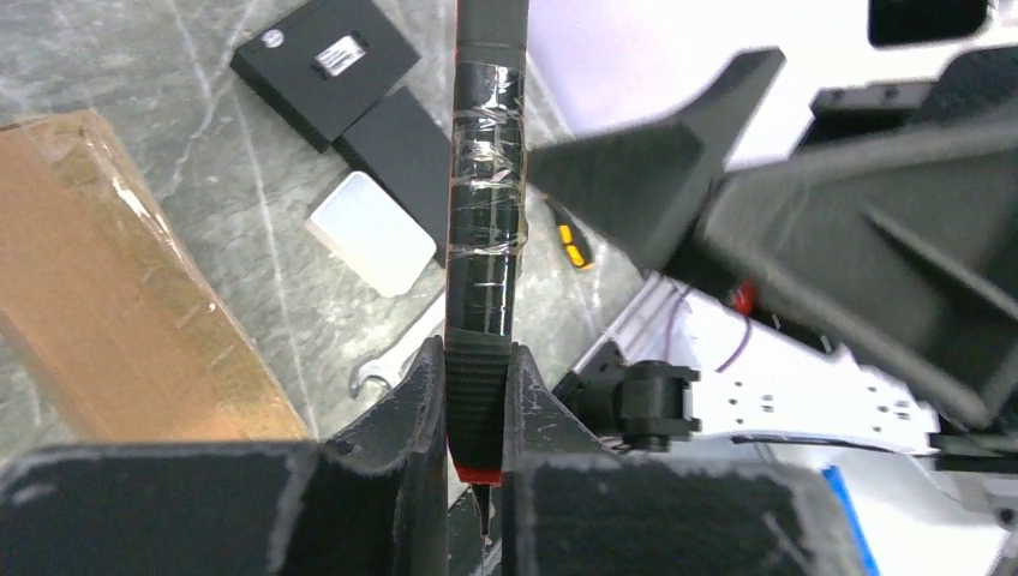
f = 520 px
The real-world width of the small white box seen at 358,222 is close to 3 inches.
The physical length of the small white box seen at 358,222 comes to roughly 4 inches.
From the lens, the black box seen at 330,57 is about 18 inches away.
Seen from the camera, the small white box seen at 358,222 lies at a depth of 18 inches.
